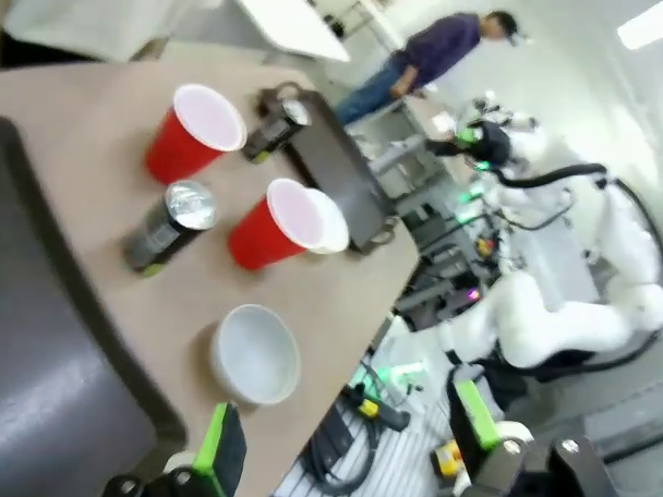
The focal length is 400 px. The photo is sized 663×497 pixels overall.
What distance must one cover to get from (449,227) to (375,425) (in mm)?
1476

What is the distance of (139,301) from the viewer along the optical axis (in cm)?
40.6

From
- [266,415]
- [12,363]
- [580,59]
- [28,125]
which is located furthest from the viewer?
[580,59]

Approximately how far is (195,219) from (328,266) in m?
0.442

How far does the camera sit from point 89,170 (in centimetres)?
41.1

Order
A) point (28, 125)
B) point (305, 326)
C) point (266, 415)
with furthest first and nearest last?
point (305, 326) → point (266, 415) → point (28, 125)

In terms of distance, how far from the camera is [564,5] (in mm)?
2613

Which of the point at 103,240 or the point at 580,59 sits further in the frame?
the point at 580,59

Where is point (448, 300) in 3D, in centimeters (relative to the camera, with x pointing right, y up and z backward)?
(63.3, -27.7, -206.0)

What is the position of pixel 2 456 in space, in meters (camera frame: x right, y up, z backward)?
(-0.259, -0.165, -0.200)

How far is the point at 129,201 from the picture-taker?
0.451 m

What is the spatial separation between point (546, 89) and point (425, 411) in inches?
126.52

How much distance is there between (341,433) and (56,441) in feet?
1.853

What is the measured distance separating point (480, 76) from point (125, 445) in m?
3.627

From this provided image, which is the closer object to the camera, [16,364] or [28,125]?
[16,364]

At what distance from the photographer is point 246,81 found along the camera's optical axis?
2.627 ft

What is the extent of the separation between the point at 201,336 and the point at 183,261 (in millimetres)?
102

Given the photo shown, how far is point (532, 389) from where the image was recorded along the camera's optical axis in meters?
2.566

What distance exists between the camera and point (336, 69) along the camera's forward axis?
2780mm

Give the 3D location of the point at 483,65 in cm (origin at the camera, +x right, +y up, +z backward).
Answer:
(135.6, 161.3, -307.5)

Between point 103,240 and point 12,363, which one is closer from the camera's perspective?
point 12,363

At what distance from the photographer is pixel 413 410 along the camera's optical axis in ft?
3.019

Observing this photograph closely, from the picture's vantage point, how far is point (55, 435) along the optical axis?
0.832 ft
